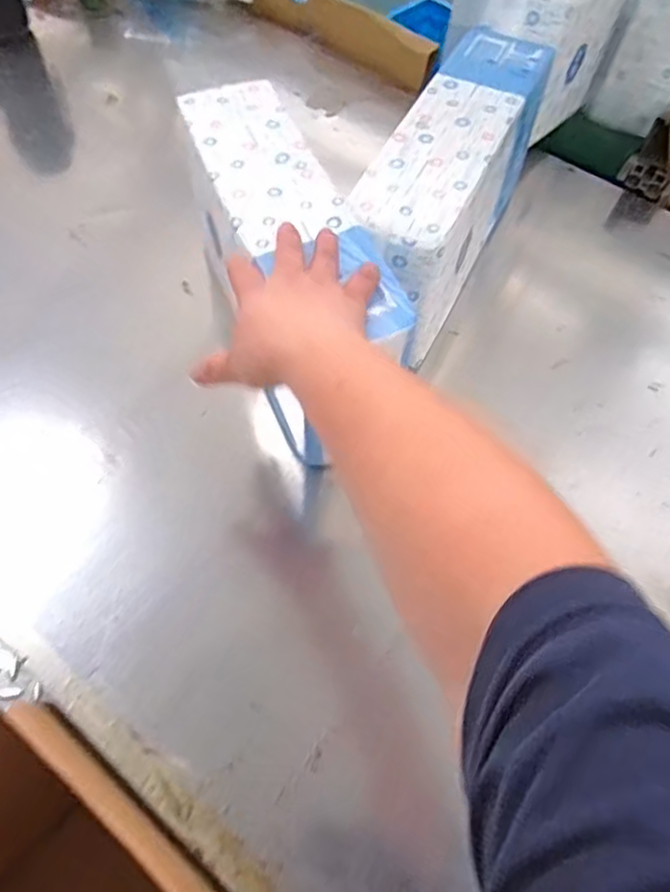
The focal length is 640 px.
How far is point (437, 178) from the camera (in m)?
0.553
